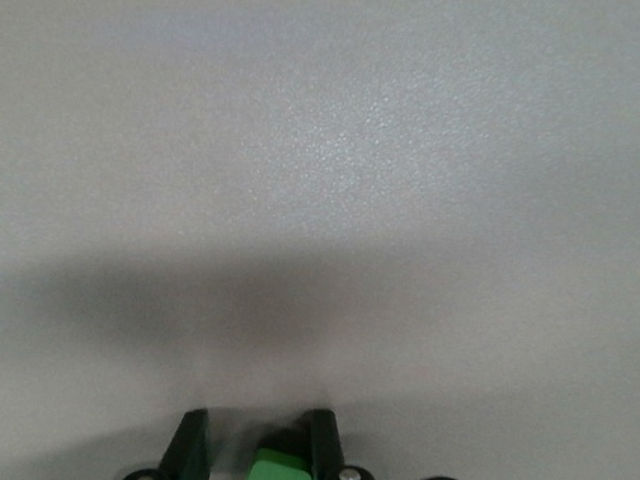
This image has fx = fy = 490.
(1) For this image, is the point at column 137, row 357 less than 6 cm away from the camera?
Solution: no
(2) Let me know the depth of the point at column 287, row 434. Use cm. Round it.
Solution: 15
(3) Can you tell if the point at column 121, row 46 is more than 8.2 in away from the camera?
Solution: no
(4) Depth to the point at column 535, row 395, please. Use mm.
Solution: 155
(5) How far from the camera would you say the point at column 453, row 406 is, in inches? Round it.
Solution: 6
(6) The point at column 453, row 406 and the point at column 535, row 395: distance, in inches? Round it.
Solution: 1
